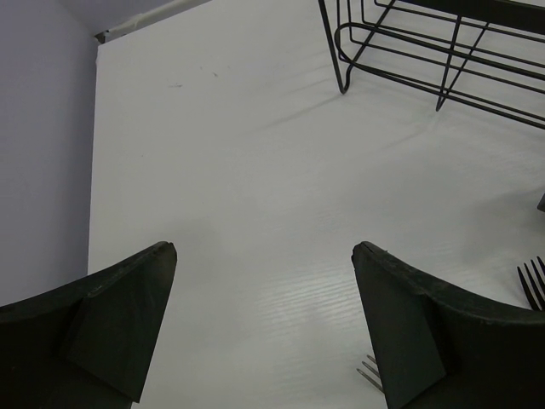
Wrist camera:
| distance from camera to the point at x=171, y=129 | 40.0 cm |
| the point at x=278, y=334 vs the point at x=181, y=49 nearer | the point at x=278, y=334 |
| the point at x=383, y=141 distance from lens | 32.3 cm |
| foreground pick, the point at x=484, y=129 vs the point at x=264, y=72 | the point at x=484, y=129 |
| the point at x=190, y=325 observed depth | 31.6 cm |
